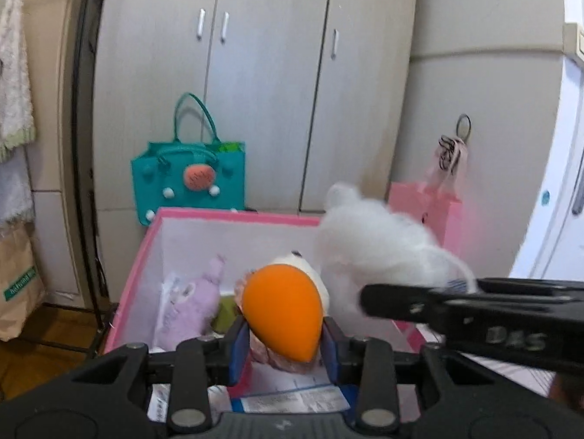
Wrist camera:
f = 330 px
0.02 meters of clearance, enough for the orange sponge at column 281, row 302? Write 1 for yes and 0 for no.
0
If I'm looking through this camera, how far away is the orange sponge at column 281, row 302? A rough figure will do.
That's 14 centimeters.
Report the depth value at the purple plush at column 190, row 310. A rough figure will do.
I'd estimate 28 centimeters.
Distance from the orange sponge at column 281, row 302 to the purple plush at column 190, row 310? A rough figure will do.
I'd say 17 centimeters.
